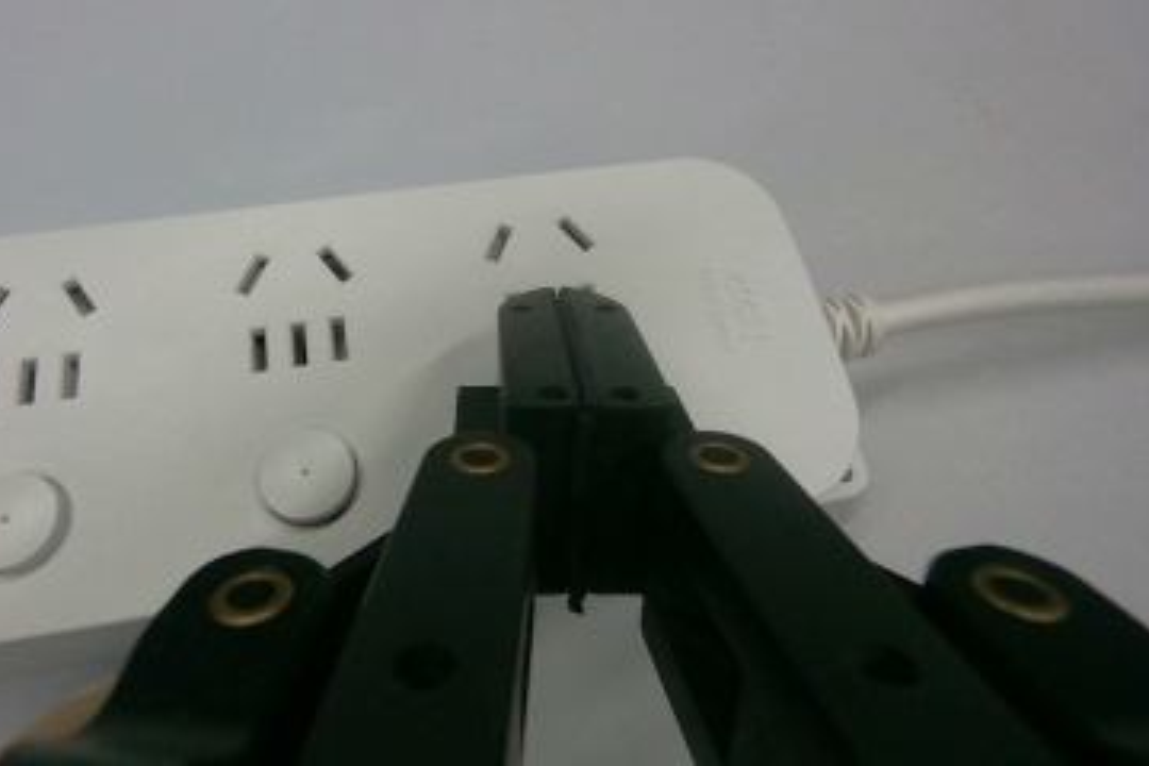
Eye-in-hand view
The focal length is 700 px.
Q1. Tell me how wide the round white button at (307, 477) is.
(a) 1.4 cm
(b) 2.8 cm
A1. a

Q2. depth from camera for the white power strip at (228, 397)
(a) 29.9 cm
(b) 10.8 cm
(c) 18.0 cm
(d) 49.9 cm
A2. b

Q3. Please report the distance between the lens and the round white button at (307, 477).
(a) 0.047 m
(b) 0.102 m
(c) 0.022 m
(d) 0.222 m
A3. b

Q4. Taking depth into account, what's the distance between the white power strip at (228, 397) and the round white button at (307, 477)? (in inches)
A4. 0.8 in.

